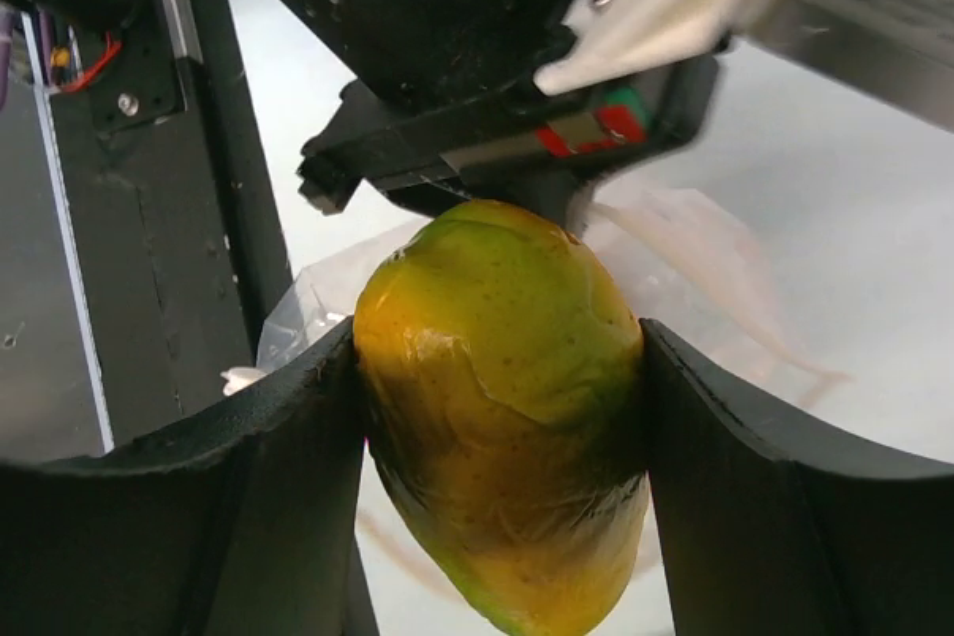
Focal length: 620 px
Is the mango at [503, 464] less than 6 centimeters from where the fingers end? Yes.
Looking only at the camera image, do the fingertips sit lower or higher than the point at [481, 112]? Lower.
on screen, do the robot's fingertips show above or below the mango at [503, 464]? Above.
